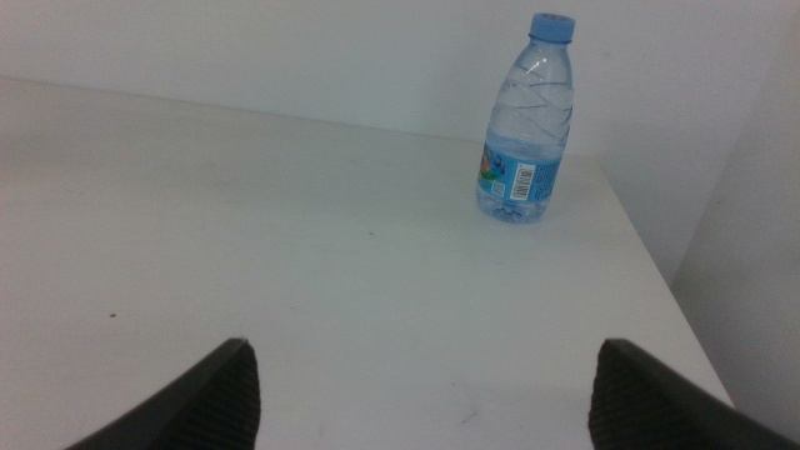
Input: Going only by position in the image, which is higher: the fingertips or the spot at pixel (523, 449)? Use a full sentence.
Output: The fingertips are higher in the image.
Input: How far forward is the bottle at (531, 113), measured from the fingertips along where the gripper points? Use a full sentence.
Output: Along the gripper's pointing direction, the bottle at (531, 113) lies ahead of the fingertips by 34.5 cm.
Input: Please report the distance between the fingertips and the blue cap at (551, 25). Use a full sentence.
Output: The distance from the fingertips to the blue cap at (551, 25) is 36.5 cm.
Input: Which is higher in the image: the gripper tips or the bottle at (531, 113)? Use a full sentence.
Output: The bottle at (531, 113) is higher in the image.
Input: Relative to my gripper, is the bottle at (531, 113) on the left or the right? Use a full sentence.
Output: To bring the tool in line with the bottle at (531, 113), nudge it right.
